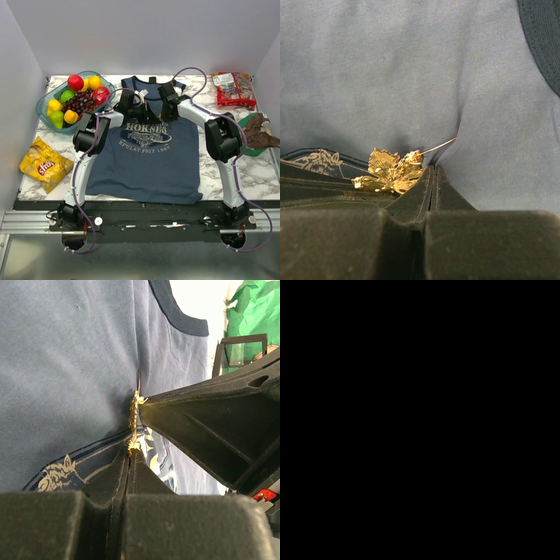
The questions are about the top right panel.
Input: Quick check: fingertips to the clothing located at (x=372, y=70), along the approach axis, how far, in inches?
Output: 1.6
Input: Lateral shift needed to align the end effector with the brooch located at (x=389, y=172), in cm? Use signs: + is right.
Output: -2.8
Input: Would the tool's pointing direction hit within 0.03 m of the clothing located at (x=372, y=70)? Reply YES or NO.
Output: NO
